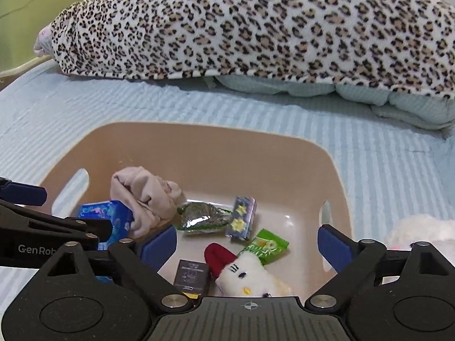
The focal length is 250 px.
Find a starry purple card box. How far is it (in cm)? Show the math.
Location: (242, 218)
Opposite edges: (235, 240), (246, 196)
Size in the image = √((246 - 235)² + (240 - 196)²) = 45 px
Actual size ≈ 5.6 cm
Distance = focal length · actual size / size in the image = 250 · 5.6 / 45 = 31.1 cm
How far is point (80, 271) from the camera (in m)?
0.06
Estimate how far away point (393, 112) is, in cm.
56.9
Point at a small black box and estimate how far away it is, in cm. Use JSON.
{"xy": [191, 275], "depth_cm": 23.3}
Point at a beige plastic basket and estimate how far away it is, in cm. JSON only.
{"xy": [197, 142], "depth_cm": 29.6}
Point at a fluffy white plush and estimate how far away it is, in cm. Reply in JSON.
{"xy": [447, 243], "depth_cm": 15.6}
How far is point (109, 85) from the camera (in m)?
0.60
